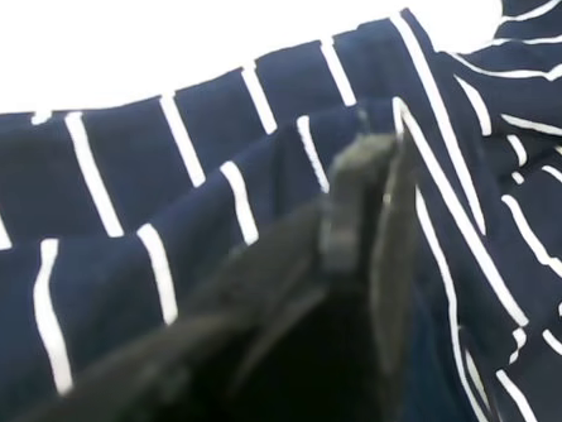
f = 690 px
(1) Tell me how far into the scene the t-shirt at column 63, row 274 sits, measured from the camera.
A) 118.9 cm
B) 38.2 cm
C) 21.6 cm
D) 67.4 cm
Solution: C
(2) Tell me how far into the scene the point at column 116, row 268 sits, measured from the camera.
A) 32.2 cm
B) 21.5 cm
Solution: B
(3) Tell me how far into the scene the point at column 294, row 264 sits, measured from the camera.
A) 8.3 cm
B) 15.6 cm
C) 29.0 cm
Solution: A
